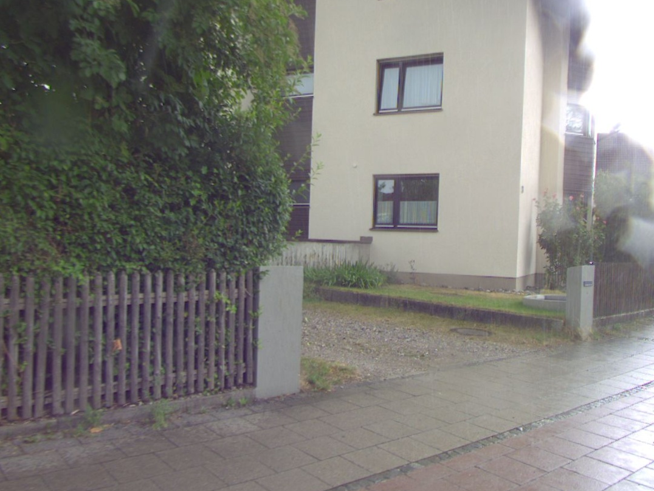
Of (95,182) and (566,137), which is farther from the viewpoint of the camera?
(566,137)

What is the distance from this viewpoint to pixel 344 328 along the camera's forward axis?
9.35m

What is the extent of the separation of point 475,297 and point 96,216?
8.64m

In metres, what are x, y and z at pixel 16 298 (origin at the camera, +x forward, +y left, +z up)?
(4.09, 2.11, -0.35)

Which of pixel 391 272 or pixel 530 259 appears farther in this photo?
pixel 530 259

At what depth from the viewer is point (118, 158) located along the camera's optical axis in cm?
470

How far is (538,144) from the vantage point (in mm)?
16849

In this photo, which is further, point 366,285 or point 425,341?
point 366,285

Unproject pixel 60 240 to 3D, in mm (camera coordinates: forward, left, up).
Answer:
(4439, 1965, 35)

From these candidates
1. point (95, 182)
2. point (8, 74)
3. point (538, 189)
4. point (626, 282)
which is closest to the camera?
point (8, 74)

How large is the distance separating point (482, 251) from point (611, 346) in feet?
19.6

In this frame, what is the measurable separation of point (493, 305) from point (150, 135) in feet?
24.0

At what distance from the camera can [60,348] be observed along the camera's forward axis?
4.27 m

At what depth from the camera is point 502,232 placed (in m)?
14.5

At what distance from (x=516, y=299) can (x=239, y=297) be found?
7907mm

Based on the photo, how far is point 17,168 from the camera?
13.5 ft

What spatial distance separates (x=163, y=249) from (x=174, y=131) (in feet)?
3.14

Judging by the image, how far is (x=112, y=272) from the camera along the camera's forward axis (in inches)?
179

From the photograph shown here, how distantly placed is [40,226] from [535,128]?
14397 millimetres

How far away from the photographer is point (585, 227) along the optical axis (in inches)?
605

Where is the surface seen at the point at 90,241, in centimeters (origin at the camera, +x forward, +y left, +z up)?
(455, 179, 3)

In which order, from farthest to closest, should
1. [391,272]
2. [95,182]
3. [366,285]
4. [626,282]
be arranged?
[391,272], [366,285], [626,282], [95,182]

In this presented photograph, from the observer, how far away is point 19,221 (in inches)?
164
